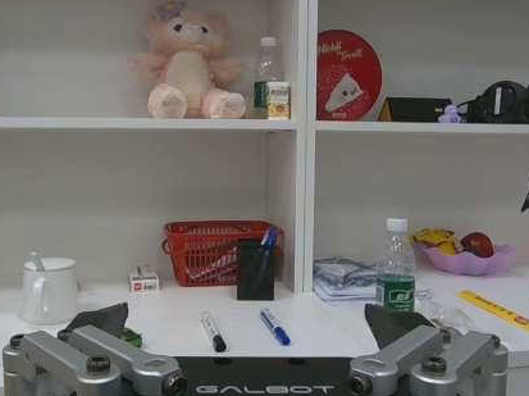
What's the range from the camera to the white mug? 81.4 cm
Can you estimate how wide the white mug actually is? 8.5 cm
